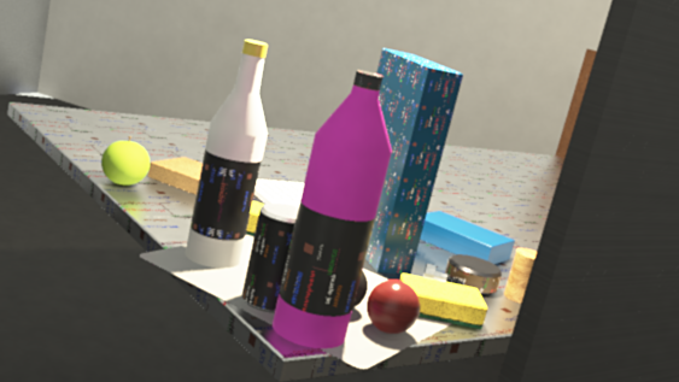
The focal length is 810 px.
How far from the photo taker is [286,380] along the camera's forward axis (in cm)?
89.0

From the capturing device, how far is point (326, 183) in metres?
0.879

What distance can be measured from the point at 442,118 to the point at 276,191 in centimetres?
41.5

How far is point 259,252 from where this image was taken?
97.3cm

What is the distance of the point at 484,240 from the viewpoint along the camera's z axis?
1394 mm

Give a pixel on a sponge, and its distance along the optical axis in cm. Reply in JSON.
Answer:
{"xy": [448, 301], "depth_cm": 107.8}

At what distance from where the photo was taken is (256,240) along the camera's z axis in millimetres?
978

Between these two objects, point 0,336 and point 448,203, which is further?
point 0,336

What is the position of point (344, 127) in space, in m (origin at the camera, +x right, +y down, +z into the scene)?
(0.005, -0.069, 0.872)

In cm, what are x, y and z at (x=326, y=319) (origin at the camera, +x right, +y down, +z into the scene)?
(-1.5, 14.5, 91.4)

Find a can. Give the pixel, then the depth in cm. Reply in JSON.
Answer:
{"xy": [474, 272], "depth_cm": 121.9}

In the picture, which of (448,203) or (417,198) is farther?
(448,203)

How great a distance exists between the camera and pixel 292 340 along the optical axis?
922 mm

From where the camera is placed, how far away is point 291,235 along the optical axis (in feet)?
3.155

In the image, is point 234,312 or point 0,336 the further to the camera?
point 0,336

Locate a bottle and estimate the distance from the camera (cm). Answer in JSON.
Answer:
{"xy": [334, 219], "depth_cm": 88.3}

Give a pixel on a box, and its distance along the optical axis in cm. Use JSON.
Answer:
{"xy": [414, 156], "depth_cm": 118.2}

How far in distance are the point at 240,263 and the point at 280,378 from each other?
0.903ft

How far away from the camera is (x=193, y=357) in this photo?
93.85 inches

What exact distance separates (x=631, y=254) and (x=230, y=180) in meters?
0.566

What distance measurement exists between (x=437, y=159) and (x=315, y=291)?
0.372 meters
